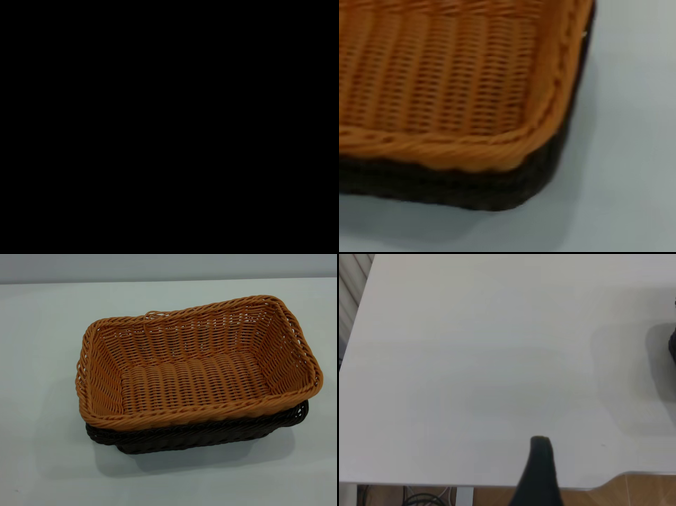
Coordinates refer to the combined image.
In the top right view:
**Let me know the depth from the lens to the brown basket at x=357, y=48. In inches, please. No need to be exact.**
22 in

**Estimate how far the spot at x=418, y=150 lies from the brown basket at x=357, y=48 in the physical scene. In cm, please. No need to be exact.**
21 cm

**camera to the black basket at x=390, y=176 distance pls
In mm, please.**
418 mm

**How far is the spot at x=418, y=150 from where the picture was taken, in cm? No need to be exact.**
37 cm

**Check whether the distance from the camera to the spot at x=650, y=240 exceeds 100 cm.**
no

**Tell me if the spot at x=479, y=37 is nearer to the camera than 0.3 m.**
no

